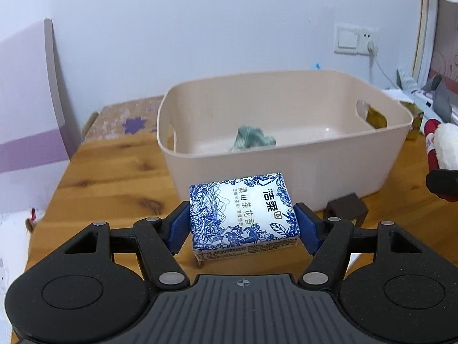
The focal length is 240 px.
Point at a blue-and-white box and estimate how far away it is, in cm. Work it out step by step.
Pixel: (240, 215)
Edge pixels: (191, 223), (293, 209)
Size in pixels = √((293 − 191)² + (223 − 209)²) = 103 px
Real size ≈ 5.9 cm
Distance = focal length × real size ÷ size in pixels = 240 × 5.9 ÷ 103 = 13.7 cm
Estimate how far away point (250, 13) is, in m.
0.562
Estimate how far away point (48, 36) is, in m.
0.420
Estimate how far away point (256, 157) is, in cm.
20.2
